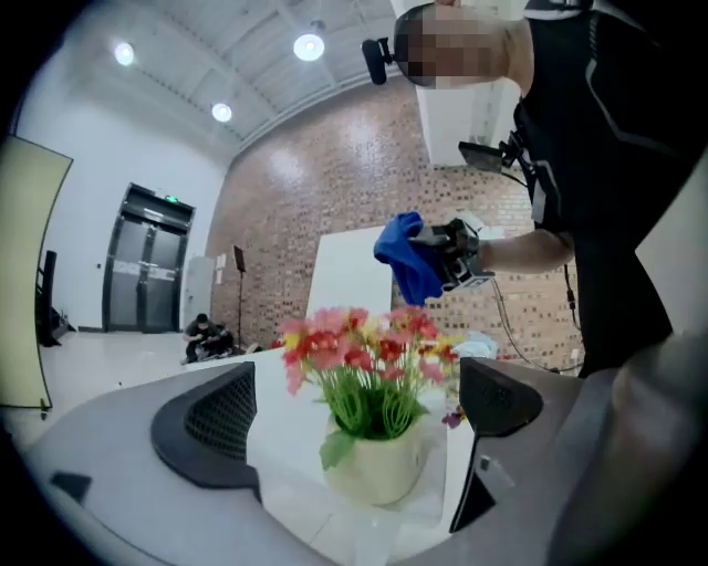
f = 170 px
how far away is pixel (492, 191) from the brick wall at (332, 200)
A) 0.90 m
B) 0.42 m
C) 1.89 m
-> C) 1.89 m
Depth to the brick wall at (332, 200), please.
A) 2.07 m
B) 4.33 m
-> A) 2.07 m
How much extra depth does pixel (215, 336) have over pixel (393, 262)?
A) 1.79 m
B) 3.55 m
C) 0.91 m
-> A) 1.79 m
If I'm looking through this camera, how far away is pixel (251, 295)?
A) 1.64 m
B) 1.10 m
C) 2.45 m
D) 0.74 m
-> C) 2.45 m
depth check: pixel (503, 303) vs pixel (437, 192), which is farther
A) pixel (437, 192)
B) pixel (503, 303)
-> A) pixel (437, 192)
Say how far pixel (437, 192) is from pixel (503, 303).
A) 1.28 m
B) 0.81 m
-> A) 1.28 m
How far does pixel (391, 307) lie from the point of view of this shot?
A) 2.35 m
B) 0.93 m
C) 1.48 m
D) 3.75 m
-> C) 1.48 m
